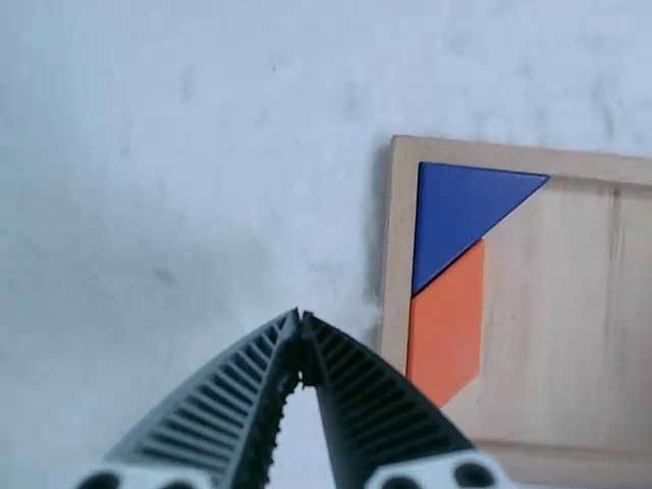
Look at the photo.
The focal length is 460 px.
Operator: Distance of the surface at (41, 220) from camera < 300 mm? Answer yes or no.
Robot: Yes
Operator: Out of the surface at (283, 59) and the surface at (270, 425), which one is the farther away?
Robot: The surface at (283, 59)
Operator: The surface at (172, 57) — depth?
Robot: About 172 mm
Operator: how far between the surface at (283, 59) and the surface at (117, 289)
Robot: About 104 mm
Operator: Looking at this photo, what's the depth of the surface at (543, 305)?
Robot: About 167 mm
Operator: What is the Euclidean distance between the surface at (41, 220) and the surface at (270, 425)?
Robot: About 123 mm
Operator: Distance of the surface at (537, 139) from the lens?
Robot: About 173 mm
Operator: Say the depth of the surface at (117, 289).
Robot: About 165 mm
